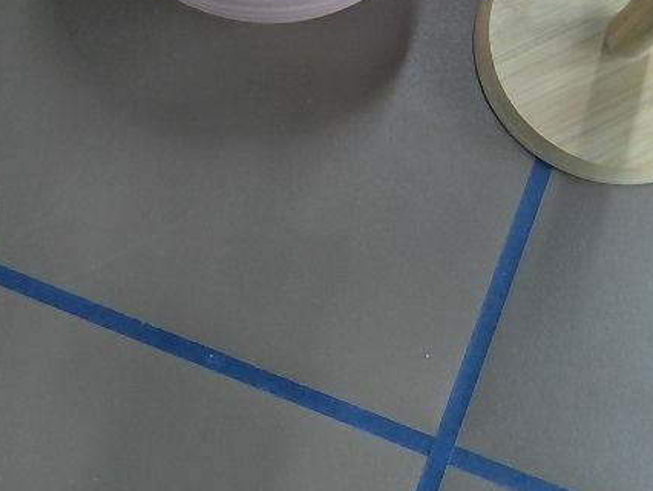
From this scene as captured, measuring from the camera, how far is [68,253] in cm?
35.8

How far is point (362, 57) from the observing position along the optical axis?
1.260ft

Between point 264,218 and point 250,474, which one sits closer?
point 250,474

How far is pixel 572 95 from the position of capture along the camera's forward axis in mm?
373

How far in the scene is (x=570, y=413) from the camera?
0.36 metres

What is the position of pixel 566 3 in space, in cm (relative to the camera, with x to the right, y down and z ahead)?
(12.7, -12.8, 38.2)

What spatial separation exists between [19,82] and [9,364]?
5.84 inches

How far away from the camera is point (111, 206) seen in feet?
1.19

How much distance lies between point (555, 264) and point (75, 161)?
254 millimetres

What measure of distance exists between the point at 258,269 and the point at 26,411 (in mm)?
134

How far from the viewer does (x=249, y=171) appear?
0.37 m

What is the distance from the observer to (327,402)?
1.154ft

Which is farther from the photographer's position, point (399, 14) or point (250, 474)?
point (399, 14)

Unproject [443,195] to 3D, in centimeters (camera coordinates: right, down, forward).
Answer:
(6.1, -2.6, 37.3)

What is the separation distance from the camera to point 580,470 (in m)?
0.35

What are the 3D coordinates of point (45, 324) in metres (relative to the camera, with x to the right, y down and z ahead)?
(-0.142, 0.040, 0.351)

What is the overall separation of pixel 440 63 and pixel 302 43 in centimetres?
7.5

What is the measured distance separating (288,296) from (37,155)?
15.1 centimetres

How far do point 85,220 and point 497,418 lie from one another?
0.23 m

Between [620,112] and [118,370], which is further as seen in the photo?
[620,112]

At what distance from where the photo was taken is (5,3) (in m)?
0.38
